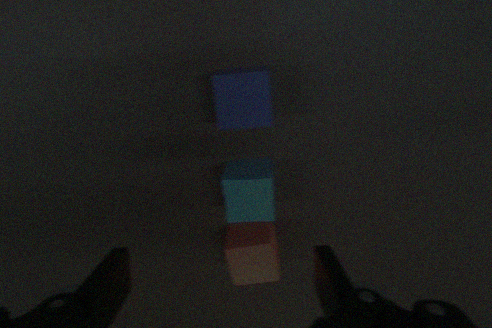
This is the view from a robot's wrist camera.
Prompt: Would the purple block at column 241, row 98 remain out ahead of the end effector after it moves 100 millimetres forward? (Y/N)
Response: Y.

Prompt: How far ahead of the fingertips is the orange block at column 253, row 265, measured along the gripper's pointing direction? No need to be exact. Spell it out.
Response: Two hundred twenty-seven millimetres.

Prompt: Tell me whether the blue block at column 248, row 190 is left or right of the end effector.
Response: Right.

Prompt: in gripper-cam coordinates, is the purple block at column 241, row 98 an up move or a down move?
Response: Up.

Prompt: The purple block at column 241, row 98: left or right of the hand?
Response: Right.

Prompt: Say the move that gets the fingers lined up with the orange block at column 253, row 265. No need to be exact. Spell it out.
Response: Twenty-seven millimetres right, one hundred thirty-three millimetres down.

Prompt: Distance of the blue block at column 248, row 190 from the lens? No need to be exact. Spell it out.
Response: Three hundred seventy-one millimetres.

